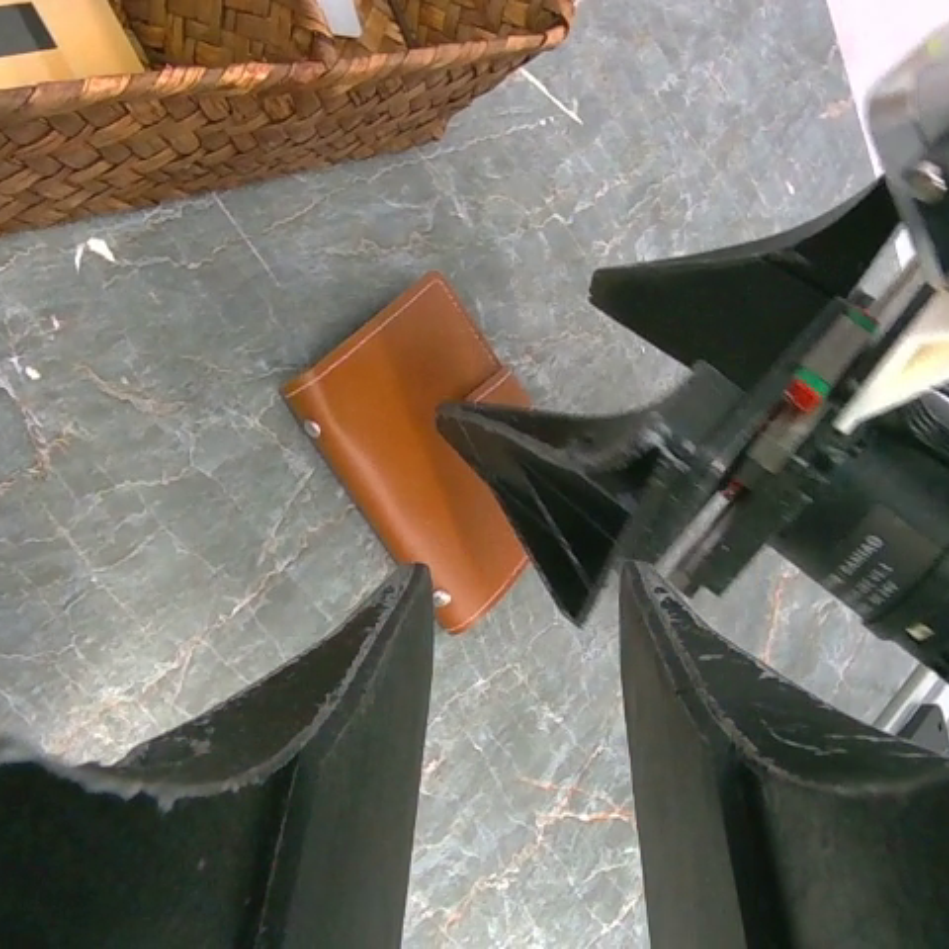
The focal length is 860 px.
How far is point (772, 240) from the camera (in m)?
0.250
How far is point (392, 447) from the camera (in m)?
0.281
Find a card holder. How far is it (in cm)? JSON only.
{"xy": [414, 364], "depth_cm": 29.0}
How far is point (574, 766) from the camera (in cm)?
33.8
